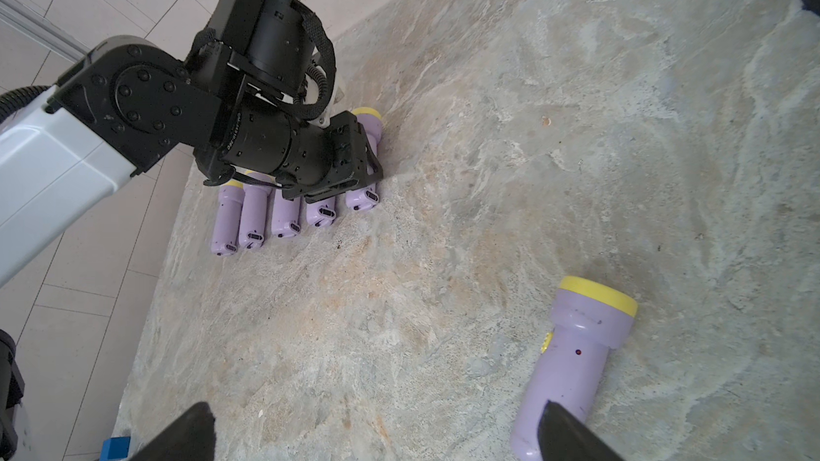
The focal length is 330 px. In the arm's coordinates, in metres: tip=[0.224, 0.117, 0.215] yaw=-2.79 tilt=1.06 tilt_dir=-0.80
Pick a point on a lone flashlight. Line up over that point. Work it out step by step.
Lone flashlight: at (573, 359)
Going straight down, the gripper lands at: (527, 410)
Error right in the picture ≈ 0.036 m
Error up in the picture ≈ 0.029 m
Picture right, in the arm's axes = (cos(yaw), sin(yaw)) = (cos(-2.79), sin(-2.79)) = (-0.939, -0.344)
Picture up, in the arm's axes = (-sin(yaw), cos(yaw)) = (0.344, -0.939)
Move = error right · picture right + error up · picture up = 0.036 · (-0.939, -0.344) + 0.029 · (0.344, -0.939) = (-0.024, -0.040) m
Target = tip + move = (0.224, 0.117) + (-0.024, -0.040) = (0.200, 0.077) m
Length of the move = √((-0.024)² + (-0.040)²) = 0.047 m
Lined up already (within 0.02 m)? 0.047 ≥ 0.02, so no
